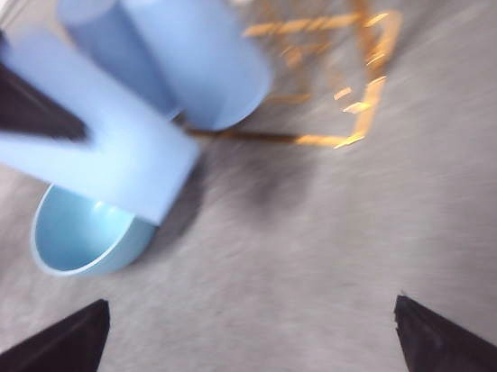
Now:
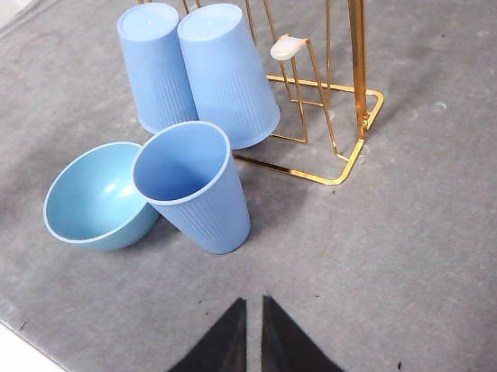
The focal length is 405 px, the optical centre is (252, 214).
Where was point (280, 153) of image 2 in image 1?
[282, 119]
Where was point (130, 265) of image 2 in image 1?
[138, 282]
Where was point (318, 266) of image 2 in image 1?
[349, 247]
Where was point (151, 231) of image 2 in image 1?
[153, 240]
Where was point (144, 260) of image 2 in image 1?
[152, 275]
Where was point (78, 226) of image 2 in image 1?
[74, 252]
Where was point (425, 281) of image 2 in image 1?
[488, 244]
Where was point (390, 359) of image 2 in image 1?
hidden
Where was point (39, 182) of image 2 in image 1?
[35, 207]
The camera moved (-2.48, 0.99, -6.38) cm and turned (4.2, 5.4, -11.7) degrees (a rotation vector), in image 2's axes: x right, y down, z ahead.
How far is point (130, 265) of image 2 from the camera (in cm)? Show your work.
In image 1: (138, 282)
Lens distortion: small
Without the rotation = (138, 282) rotated by (-4.2, -5.4, 11.7) degrees = (79, 286)
Disparity in x = 79 - 130 = -51 px
Pixels from centre = 79 - 252 = -173 px
Depth = (focal length * move right - pixels from centre * move ahead) / disparity = (405 * (-2.48) - (-173) * (-6.38)) / (-51) = (-1004.4 - 1103.74) / (-51) = -2108.14 / (-51) = 41.3 cm
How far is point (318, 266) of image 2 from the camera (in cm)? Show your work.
In image 1: (349, 247)
Lens distortion: small
Without the rotation = (349, 247) rotated by (-4.2, -5.4, 11.7) degrees = (299, 291)
Disparity in y = 291 - 266 = 25 px
Pixels from centre = 291 - 214 = 77 px
Depth = (focal length * move down - pixels from centre * move ahead) / disparity = (405 * 0.99 - 77 * (-6.38)) / 25 = (400.95 - (-491.26)) / 25 = 892.21 / 25 = 35.7 cm
